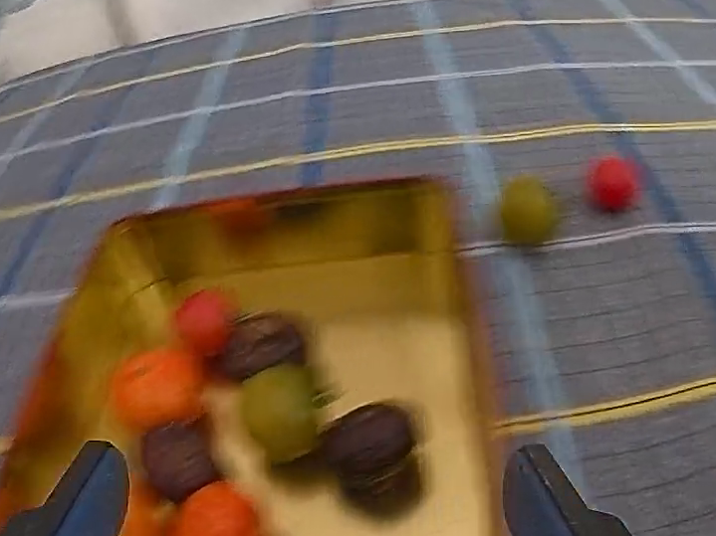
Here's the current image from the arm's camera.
For the red fruit located at [610, 181] to be centred across the width of the image, it must move to the left.
Horizontal move in the image needed to bring the yellow-green fruit located at [528, 212] to the green fruit located at [279, 396]: left.
In image terms, the vertical direction the red fruit located at [610, 181] must move to reach the green fruit located at [279, 396] is down.
Vertical direction in the photo, the yellow-green fruit located at [528, 212] to the green fruit located at [279, 396]: down.
